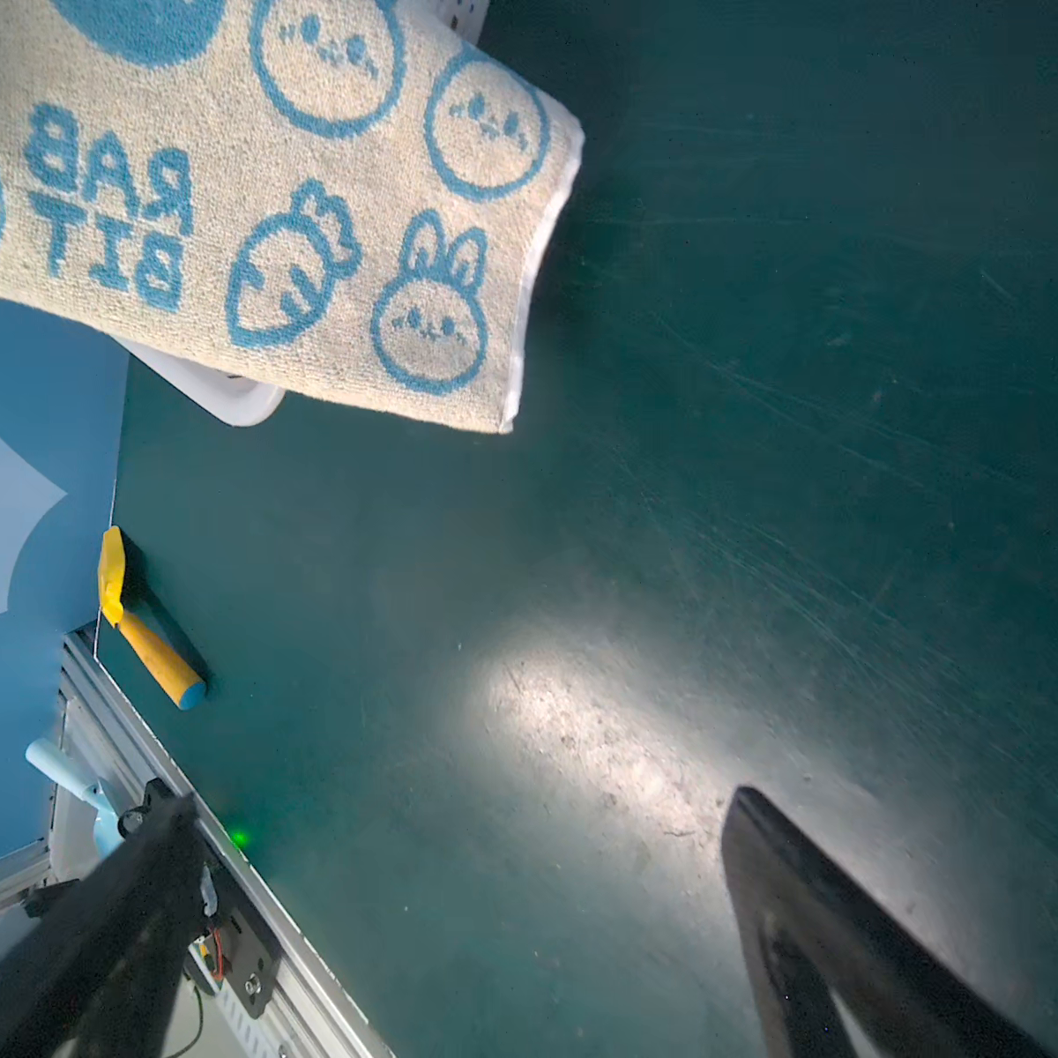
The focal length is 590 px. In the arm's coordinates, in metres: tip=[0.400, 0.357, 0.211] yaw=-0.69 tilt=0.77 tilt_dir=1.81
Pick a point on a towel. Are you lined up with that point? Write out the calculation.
Towel: pixel (270, 185)
Spot straight below the gripper: (726, 612)
Offset right in the picture ~ -0.119 m
Offset up in the picture ~ 0.148 m
Picture right, in the arm's axes = (cos(yaw), sin(yaw)) = (cos(-0.69), sin(-0.69)) = (0.771, -0.637)
Picture up, in the arm's axes = (-sin(yaw), cos(yaw)) = (0.637, 0.771)
Move = offset right * picture right + offset up * picture up = -0.119 * (0.771, -0.637) + 0.148 * (0.637, 0.771) = (0.003, 0.190) m
Target = tip + move = (0.400, 0.357) + (0.003, 0.190) = (0.403, 0.547) m
Distance to move = sqrt(0.003**2 + 0.190**2) = 0.190 m
Lined up (within 0.02 m)? 0.190 >= 0.02, so no
